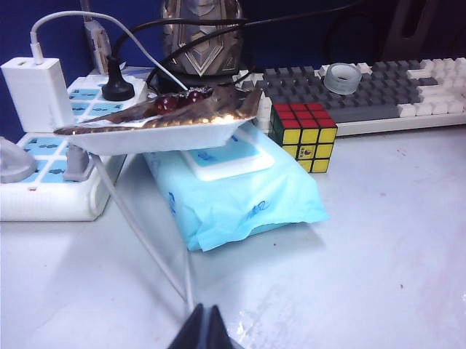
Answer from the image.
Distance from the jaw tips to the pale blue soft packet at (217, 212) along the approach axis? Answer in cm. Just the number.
13.0

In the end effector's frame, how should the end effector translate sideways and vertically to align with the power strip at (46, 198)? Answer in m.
0.150 to the left, 0.069 down

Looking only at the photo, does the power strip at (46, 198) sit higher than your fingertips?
yes

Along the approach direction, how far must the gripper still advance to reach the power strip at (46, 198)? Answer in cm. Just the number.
16.2

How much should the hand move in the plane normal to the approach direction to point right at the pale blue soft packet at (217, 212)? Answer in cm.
0.8 to the left, 5.9 down

